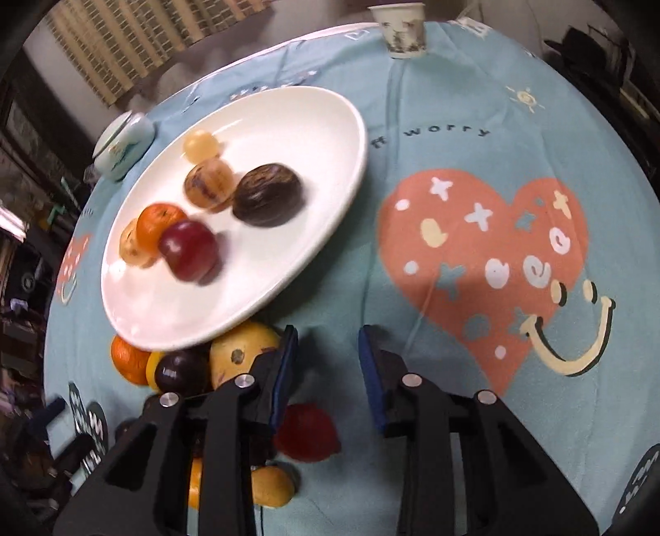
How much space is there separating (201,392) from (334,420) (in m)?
0.067

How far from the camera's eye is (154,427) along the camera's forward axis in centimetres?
5.1

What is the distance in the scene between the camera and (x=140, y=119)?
298 mm

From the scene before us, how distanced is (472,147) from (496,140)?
25mm

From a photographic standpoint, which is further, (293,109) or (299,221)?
(293,109)

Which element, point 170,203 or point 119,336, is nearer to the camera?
point 119,336

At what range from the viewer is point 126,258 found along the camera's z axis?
168 mm

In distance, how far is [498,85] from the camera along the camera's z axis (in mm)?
166

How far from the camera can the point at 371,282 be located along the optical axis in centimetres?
13.3

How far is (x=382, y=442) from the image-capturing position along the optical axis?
0.335 feet

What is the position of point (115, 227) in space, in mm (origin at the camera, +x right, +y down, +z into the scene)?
(-217, -44, 191)

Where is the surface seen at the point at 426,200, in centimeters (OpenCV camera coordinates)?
(6.1, -4.2, 14.2)

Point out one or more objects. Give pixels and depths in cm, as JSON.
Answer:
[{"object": "plate", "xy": [288, 123], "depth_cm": 19.9}, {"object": "red fruit", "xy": [307, 431], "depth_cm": 9.4}]

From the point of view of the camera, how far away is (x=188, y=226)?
13.9cm

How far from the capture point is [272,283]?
0.110m

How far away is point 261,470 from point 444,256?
0.493 ft

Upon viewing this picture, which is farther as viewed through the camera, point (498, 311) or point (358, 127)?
point (358, 127)

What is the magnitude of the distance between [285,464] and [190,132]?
0.317 metres
